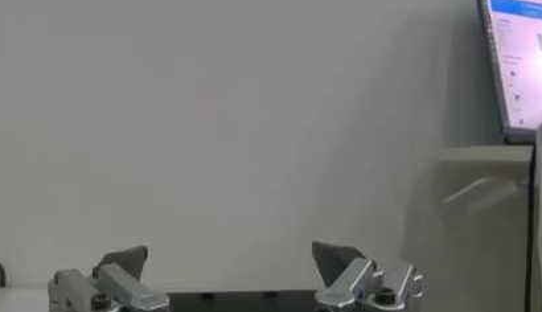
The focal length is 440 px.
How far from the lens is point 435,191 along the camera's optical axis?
642 mm

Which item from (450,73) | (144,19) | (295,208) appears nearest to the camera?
(144,19)

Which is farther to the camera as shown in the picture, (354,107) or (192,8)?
(354,107)

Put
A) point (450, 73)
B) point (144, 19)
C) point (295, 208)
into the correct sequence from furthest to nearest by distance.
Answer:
1. point (450, 73)
2. point (295, 208)
3. point (144, 19)

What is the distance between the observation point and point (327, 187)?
60.2 centimetres

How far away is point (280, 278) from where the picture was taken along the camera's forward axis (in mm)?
588

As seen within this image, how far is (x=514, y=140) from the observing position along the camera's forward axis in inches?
22.38

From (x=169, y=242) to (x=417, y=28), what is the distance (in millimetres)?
449

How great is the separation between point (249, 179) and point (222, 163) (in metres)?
0.04

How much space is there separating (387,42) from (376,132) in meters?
0.12

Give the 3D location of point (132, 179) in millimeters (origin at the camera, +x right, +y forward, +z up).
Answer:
(-176, 537, -29)

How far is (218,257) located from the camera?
0.57 m

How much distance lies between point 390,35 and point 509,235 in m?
0.34

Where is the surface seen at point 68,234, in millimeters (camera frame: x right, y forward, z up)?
(-255, 520, -99)

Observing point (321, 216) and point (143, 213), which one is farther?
point (321, 216)

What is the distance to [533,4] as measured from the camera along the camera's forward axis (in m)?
0.66

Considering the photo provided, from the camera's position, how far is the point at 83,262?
1.728 ft

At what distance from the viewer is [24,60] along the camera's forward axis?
19.65 inches

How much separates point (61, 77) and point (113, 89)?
0.06m

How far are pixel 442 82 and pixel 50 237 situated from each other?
568 millimetres

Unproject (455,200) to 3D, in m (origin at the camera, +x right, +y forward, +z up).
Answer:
(0.252, 0.633, -0.061)

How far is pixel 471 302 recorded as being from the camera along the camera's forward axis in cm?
65.7

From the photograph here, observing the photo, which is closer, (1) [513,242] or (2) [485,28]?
(2) [485,28]
